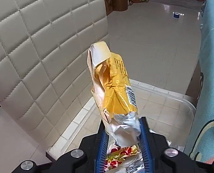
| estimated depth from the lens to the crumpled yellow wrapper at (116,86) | 0.123m. |
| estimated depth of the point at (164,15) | 1.964m. |
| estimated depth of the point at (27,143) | 0.967m. |
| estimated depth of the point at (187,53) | 1.395m. |
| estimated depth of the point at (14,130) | 1.038m. |
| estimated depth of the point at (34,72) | 0.337m. |
